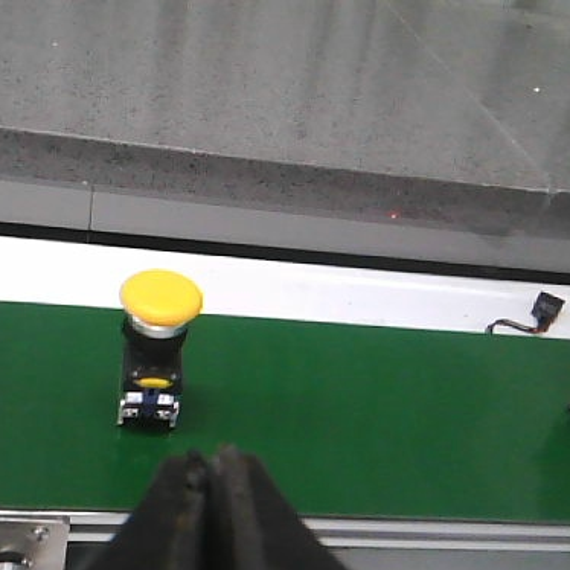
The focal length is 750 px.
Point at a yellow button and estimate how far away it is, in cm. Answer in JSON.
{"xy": [165, 297], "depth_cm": 34.5}
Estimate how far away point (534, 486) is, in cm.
38.6
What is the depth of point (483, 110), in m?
0.752
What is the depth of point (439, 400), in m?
0.427
